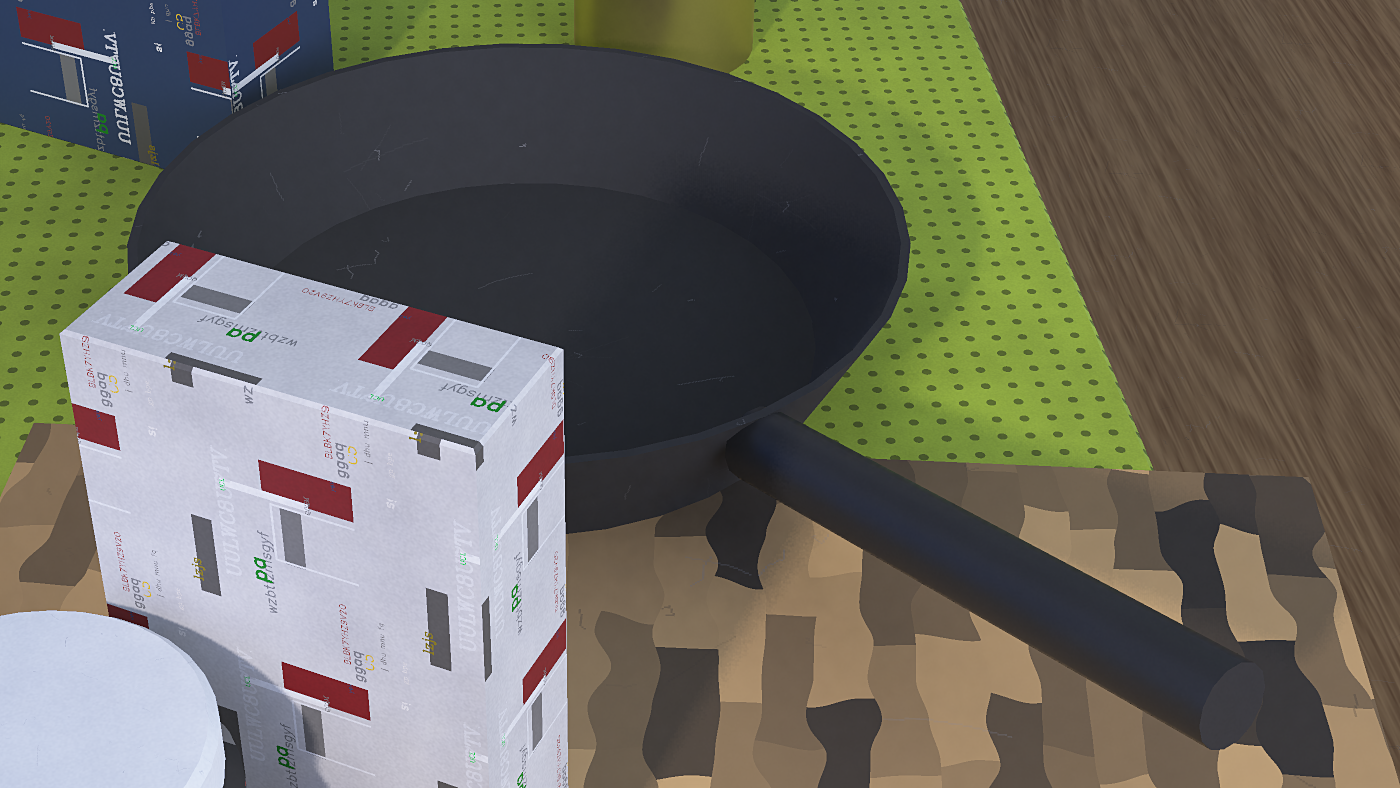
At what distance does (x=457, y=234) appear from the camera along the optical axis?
2.500 feet

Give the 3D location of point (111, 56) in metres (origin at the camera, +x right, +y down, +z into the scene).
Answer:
(-0.205, -0.118, 0.779)

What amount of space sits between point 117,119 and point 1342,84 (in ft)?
5.83

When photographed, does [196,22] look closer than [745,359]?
No

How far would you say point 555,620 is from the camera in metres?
0.47

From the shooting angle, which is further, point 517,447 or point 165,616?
point 165,616

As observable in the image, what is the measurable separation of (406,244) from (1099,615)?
321mm

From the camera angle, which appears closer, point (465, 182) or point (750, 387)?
point (750, 387)

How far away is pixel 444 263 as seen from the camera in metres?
0.75

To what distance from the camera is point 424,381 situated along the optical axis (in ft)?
1.39

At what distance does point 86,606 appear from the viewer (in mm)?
613

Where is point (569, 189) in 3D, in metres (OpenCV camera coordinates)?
(-0.046, -0.072, 0.788)

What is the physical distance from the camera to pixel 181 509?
44.8 cm

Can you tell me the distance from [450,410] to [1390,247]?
1.80 m

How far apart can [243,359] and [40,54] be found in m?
0.41

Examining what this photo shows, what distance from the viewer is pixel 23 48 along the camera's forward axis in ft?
2.61

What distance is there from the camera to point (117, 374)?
43.3 centimetres
